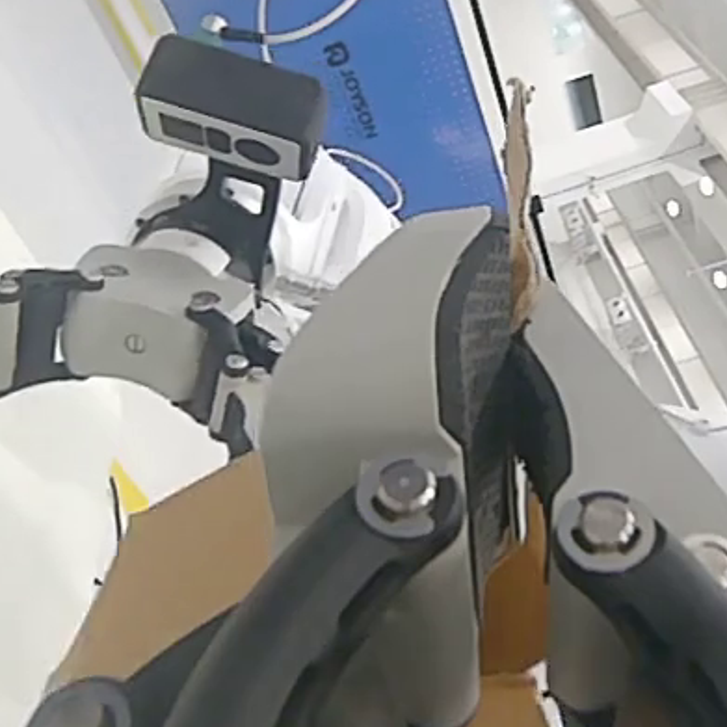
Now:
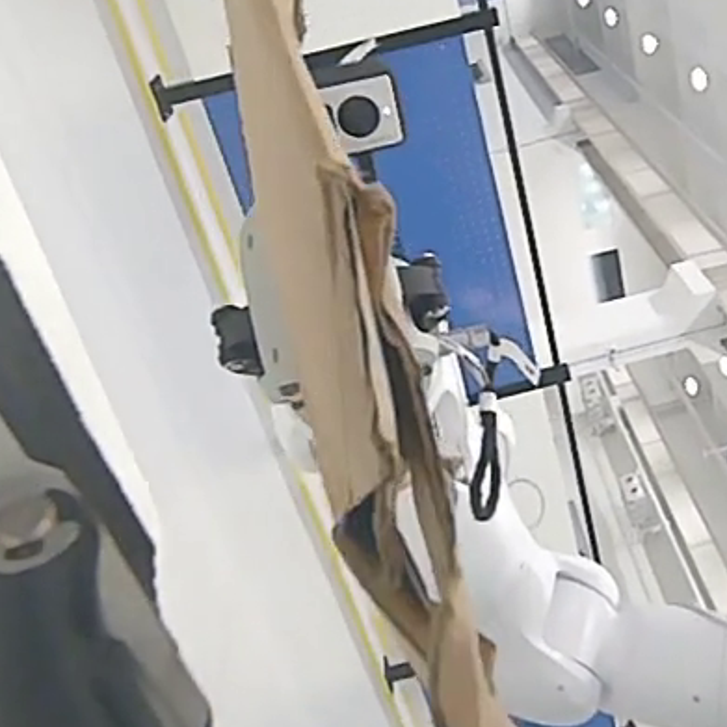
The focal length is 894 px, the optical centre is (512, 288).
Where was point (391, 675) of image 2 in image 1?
hidden
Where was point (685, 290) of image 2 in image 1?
[661, 112]
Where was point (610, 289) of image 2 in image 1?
[587, 115]
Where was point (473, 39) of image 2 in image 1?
out of view
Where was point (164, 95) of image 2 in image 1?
out of view
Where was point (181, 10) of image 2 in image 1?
out of view
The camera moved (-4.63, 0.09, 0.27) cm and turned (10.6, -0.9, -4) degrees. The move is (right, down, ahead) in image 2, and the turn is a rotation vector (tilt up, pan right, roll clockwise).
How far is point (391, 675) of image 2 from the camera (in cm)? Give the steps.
Same point in image 1: hidden, so can't triangulate
Estimated depth: about 414.2 cm
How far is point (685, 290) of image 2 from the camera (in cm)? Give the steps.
Same point in image 1: (661, 112)
Lens distortion: small
Corrected for the turn = (661, 112) rotated by (-10.6, 0.9, 4) degrees = (679, 290)
Disparity in x = 679 - 685 = -6 px, too small to triangulate
Estimated depth: about 718.0 cm
